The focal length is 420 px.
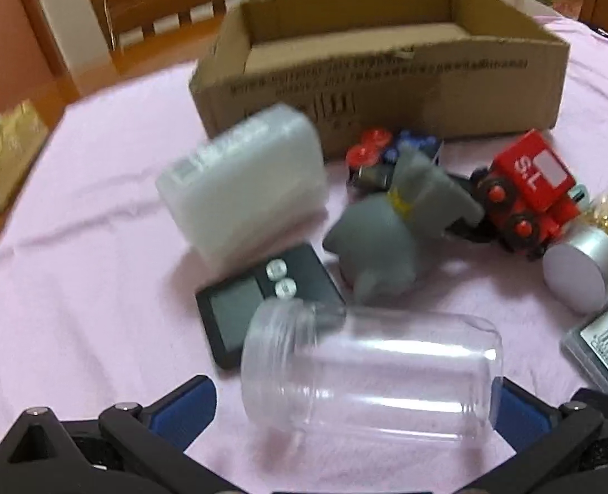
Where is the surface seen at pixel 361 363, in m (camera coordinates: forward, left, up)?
(0.129, -0.018, -0.038)

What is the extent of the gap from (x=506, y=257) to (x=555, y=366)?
0.067 m

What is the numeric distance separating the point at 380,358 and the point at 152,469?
83mm

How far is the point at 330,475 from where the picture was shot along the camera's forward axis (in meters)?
0.150

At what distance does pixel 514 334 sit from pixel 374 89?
0.539ft

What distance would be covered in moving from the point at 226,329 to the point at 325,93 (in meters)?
0.150

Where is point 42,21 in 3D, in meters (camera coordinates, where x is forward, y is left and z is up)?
(1.608, 1.398, 1.195)

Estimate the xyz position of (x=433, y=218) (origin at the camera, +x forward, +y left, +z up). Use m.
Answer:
(0.176, -0.057, 0.013)

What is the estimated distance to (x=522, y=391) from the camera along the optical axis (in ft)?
0.360

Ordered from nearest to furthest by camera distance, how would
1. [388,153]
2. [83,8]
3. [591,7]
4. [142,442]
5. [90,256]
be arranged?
[142,442] < [388,153] < [90,256] < [591,7] < [83,8]

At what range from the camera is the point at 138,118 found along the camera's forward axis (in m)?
0.394

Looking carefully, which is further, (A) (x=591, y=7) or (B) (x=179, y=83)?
(A) (x=591, y=7)

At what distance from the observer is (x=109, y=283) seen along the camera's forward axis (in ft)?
0.807

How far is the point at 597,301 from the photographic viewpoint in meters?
0.154

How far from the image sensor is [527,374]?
0.160m

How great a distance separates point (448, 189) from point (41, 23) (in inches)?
92.89

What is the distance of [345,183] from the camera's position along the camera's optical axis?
0.868 ft

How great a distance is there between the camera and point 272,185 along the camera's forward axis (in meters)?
0.214

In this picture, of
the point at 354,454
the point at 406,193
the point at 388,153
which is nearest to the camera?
the point at 354,454

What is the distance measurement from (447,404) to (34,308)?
270mm

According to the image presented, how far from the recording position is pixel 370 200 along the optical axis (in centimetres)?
19.2

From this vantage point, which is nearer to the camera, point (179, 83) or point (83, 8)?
point (179, 83)

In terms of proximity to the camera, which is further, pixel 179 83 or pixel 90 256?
pixel 179 83
